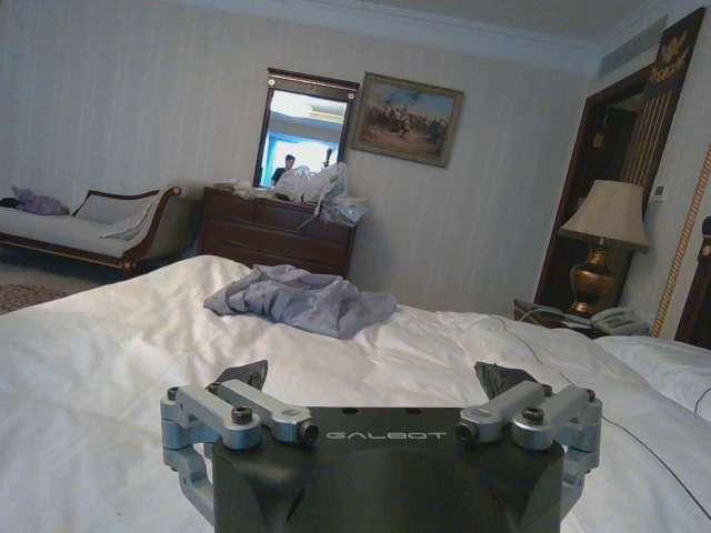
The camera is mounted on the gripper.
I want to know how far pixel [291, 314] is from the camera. 118.8 centimetres
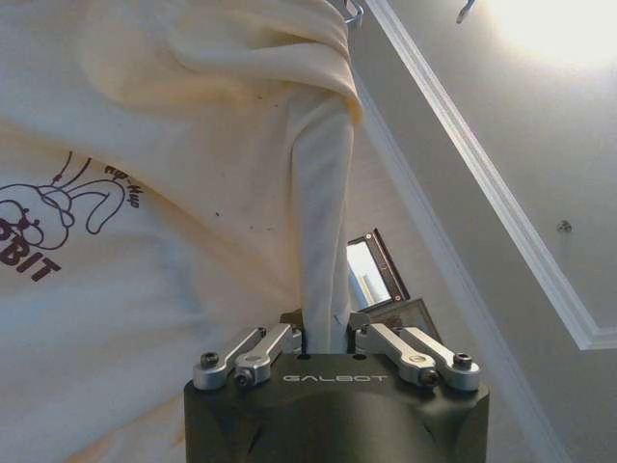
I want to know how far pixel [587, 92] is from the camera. 191.0 centimetres
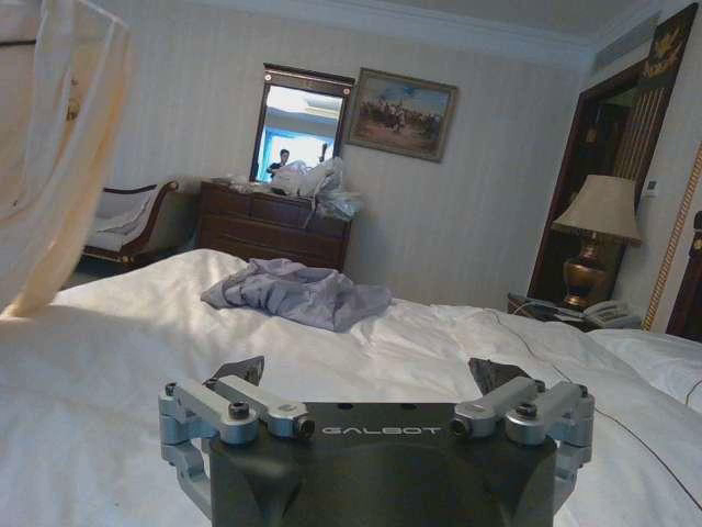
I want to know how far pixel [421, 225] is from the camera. 364.8 centimetres
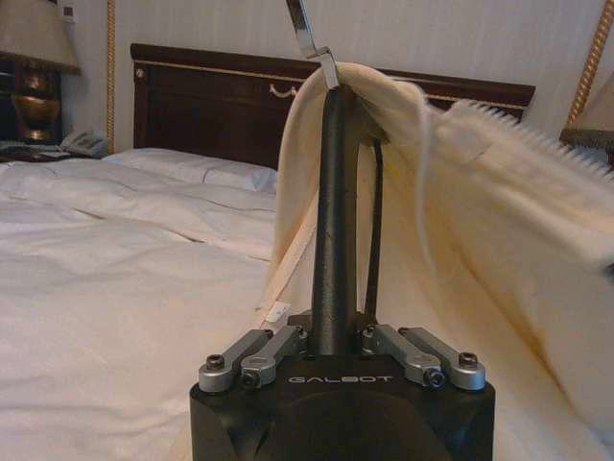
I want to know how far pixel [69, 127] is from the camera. 230.5 centimetres
